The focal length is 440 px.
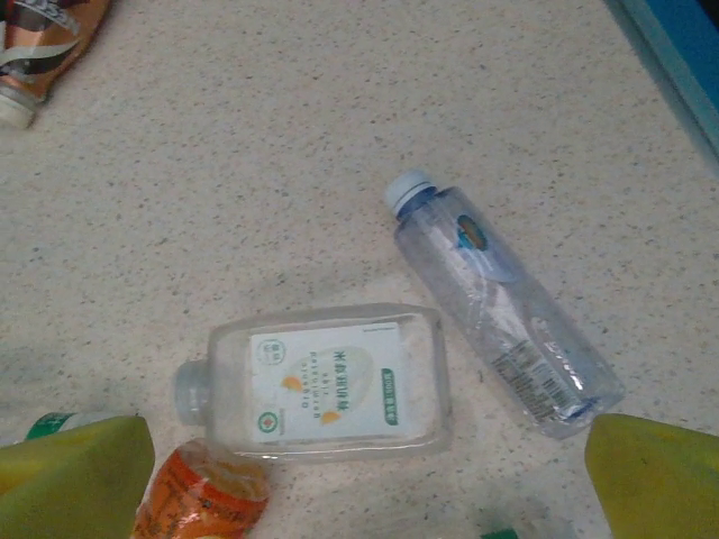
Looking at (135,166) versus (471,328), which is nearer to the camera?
(471,328)

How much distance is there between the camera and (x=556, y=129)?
1.069ft

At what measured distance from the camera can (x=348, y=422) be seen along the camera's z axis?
237mm

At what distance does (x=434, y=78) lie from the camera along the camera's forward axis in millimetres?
351

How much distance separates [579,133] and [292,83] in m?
0.23

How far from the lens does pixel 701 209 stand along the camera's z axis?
0.976 ft

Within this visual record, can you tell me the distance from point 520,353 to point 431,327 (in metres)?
0.05

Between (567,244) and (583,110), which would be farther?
(583,110)

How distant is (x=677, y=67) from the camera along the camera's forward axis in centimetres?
32.8

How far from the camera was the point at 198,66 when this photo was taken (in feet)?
1.25

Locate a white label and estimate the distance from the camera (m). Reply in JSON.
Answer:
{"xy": [320, 382], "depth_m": 0.246}

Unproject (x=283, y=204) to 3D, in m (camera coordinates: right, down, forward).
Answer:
(-0.059, -0.053, 0.336)

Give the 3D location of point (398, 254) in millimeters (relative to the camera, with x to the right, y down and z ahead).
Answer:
(26, -14, 315)

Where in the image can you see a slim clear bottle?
(500, 320)

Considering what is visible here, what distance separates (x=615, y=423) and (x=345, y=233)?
0.833 feet

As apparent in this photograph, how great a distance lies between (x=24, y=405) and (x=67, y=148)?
0.694 feet

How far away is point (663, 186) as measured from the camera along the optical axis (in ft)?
1.00

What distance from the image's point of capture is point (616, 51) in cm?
33.8

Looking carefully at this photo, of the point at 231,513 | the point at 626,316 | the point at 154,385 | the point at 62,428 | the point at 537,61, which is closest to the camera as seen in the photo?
the point at 231,513
